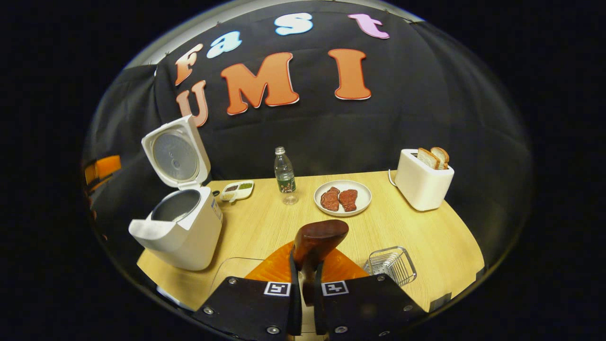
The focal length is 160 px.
**Question:** Would you say the rice cooker located at 182,222 is behind the spot at 284,75, depth-wise, from the camera's view? True or false?
**Answer:** False.

**Question:** how far away is the spot at 411,170 from the camera in this shot
I need it in cm.
**Answer:** That's 40.4 cm.

**Question:** What's the camera's distance to the spot at 293,86 in cm?
**Answer:** Depth: 54.8 cm.

**Question:** Need depth of the spot at 203,157 from the camera. I need it in cm.
**Answer:** Around 37.2 cm.

**Question:** Range to the spot at 344,257 in cm?
**Answer:** It's 10.1 cm away.

**Question:** Could you check if the spot at 225,258 is closer to the camera than 50 cm? True or false?
**Answer:** True.

**Question:** please estimate depth for the spot at 384,236
I need it in cm.
**Answer:** The spot at 384,236 sits about 32.9 cm away.

